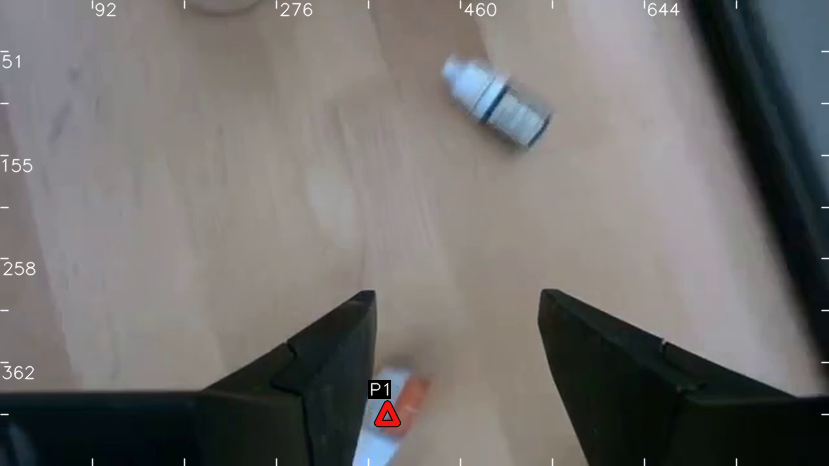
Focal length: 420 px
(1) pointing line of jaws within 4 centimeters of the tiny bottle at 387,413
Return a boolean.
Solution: false
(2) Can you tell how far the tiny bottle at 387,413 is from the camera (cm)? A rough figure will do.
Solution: around 15 centimeters
